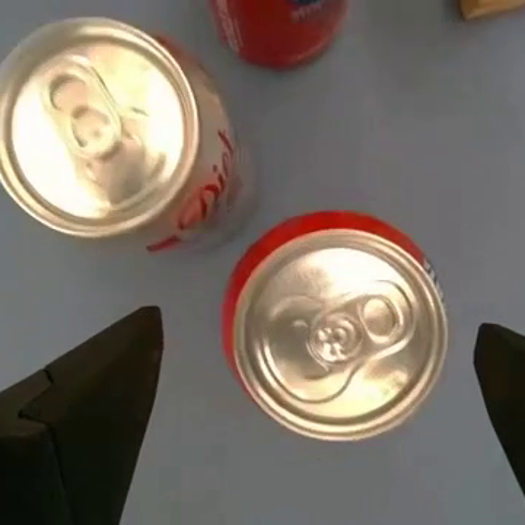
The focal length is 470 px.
**The red can located at (279, 31) — depth (centimeters)? Number only.**
19

**How wide must the gripper open to fit around the silver-and-red can located at (337, 328) (centimeters)? Number only.**
6

**How far off is the silver-and-red can located at (337, 328) from whoever took this picture (centimeters)? Number only.**
12

**In three-dimensional space, how far apart are the red can located at (279, 31) and the silver-and-red can located at (337, 328) (centimeters)? Number only.**
13

